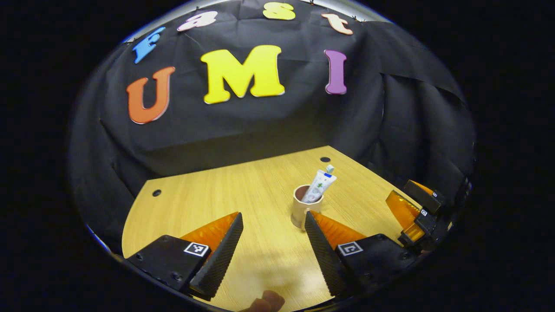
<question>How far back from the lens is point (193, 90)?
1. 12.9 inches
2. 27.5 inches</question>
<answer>1</answer>
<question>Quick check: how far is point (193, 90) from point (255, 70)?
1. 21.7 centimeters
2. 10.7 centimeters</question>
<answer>1</answer>
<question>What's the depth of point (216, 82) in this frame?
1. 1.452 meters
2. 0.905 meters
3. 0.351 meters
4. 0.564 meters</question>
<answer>3</answer>
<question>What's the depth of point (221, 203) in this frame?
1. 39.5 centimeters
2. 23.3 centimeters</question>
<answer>1</answer>
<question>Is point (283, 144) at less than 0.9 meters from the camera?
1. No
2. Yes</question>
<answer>2</answer>
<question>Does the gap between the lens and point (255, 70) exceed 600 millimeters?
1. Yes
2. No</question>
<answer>2</answer>
